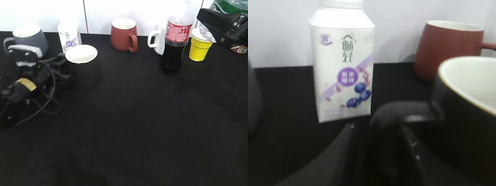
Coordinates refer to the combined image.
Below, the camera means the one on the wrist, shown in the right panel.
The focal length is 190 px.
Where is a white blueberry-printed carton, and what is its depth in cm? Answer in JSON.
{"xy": [342, 62], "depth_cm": 16.8}
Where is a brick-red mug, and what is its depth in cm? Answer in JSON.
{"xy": [449, 46], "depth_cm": 25.2}
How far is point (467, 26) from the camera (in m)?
0.298
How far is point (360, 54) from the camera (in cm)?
17.0
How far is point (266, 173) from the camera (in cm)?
13.3
